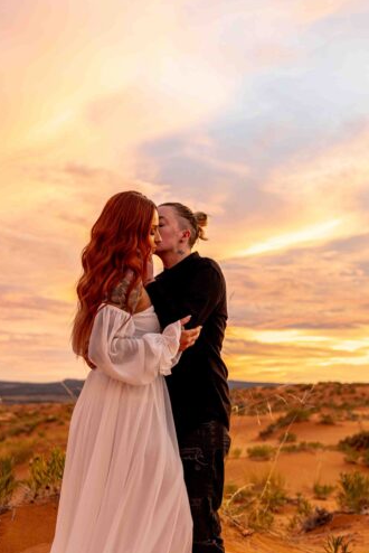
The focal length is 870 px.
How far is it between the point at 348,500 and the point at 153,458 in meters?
8.59

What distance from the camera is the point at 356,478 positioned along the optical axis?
14.0 meters

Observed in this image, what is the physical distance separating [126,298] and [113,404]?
2.16 ft

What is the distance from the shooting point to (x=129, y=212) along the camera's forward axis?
5.17 metres

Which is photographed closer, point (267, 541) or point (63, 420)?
point (267, 541)

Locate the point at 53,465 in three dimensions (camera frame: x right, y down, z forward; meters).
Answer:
(-1.48, 2.12, 9.62)

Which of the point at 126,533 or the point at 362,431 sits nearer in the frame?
the point at 126,533

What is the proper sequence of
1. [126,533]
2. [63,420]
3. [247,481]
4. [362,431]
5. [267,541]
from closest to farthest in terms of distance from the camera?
1. [126,533]
2. [267,541]
3. [247,481]
4. [362,431]
5. [63,420]

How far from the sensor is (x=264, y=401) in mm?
7762

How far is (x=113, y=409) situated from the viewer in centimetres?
528

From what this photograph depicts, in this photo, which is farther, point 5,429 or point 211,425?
point 5,429

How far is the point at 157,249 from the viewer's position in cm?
553

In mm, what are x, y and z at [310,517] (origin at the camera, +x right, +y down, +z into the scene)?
(1761, 3373, 11988)

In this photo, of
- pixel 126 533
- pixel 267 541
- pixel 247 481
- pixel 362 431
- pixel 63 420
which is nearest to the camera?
pixel 126 533

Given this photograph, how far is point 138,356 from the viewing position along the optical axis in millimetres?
5094

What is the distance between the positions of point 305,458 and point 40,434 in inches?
372

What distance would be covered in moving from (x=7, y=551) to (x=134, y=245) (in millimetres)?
4879

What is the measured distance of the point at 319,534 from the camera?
11495mm

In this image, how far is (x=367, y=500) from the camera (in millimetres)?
13026

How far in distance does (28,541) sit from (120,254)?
486 centimetres

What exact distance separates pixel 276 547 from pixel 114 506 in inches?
201

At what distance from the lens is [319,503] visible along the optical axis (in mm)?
15112

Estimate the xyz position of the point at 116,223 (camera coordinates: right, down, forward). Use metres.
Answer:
(-0.40, -0.31, 5.17)
